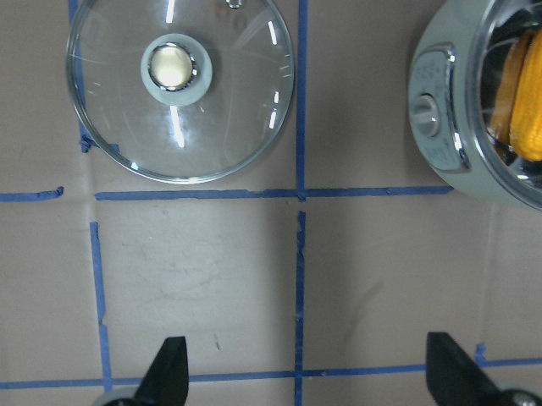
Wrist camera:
<question>What is the true 3D distance from the surface at (395, 14) to the surface at (299, 175) in cm?</question>
<answer>20.4 centimeters</answer>
<question>Determine whether the surface at (395, 14) is located at a distance greater than 20 centimeters from the camera. Write 1 for yes and 0 for no.</question>
<answer>1</answer>
<question>Now find how far the surface at (19, 248) is from the surface at (512, 145). Report lengths in cm.</question>
<answer>54.8 centimeters</answer>
